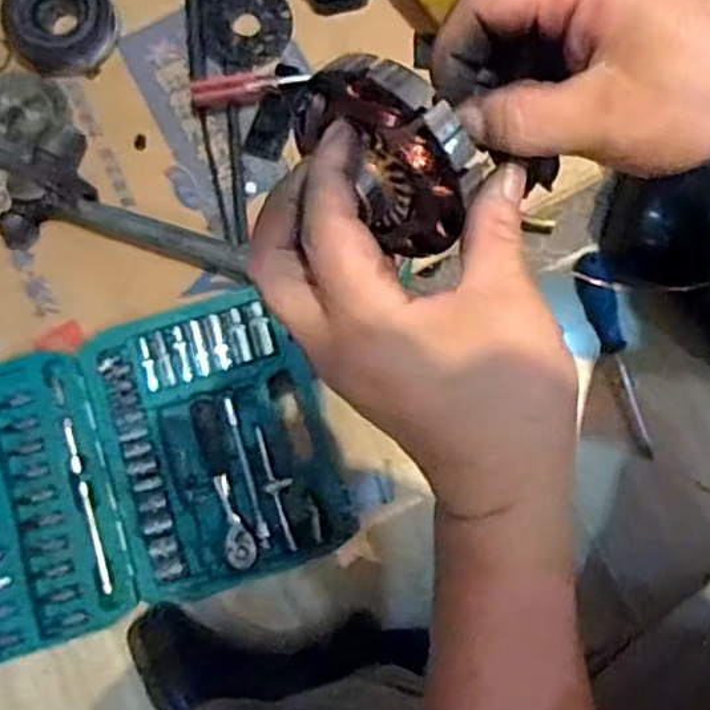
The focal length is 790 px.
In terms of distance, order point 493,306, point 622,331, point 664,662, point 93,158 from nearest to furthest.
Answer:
point 493,306
point 664,662
point 622,331
point 93,158

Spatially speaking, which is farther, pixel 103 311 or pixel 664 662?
pixel 103 311

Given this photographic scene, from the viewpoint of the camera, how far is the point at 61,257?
0.808m

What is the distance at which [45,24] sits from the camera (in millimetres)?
831

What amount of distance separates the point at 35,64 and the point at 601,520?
0.720 m

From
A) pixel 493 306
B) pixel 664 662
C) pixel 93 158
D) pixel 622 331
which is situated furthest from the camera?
pixel 93 158

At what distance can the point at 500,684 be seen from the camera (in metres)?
0.255

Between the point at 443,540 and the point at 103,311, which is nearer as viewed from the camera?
the point at 443,540

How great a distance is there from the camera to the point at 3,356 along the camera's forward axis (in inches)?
31.04

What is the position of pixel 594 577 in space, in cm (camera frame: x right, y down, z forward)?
(21.3, 19.6, 69.0)

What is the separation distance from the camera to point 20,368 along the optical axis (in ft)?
2.526

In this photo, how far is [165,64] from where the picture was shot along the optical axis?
2.710 feet

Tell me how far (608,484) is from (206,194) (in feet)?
1.564

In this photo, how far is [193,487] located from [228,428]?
61 mm

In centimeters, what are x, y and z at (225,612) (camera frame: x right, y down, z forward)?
(-11.2, 22.5, 72.2)

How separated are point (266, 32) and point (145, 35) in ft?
0.429

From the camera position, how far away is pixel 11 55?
844 mm

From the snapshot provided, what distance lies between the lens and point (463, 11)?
0.838 ft

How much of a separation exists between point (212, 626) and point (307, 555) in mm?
100

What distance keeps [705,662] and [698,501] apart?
391 millimetres

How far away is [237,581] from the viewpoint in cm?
73.0

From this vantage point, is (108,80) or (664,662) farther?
(108,80)

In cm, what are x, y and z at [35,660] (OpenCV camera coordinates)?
(-28.6, 27.4, 76.0)
